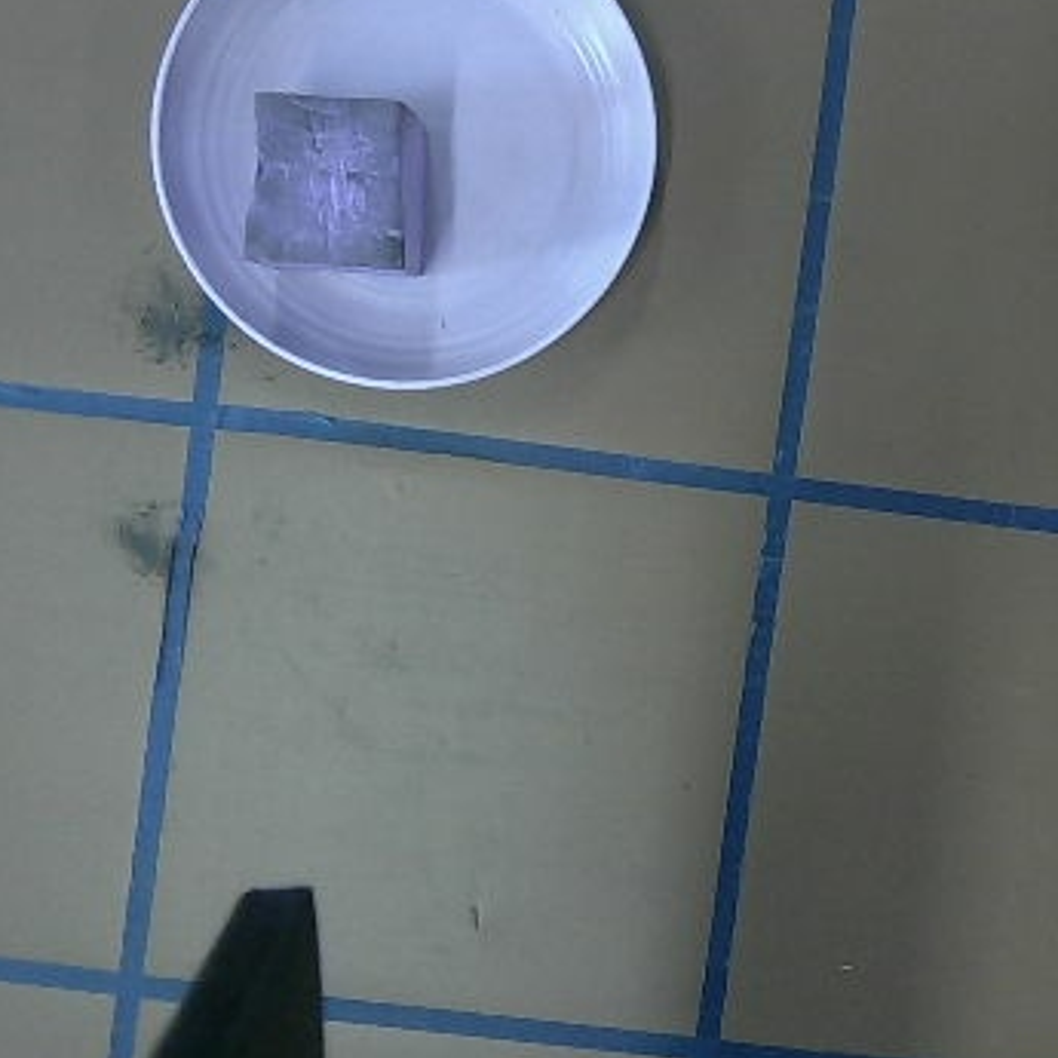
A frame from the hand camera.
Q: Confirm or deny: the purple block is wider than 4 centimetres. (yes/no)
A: yes
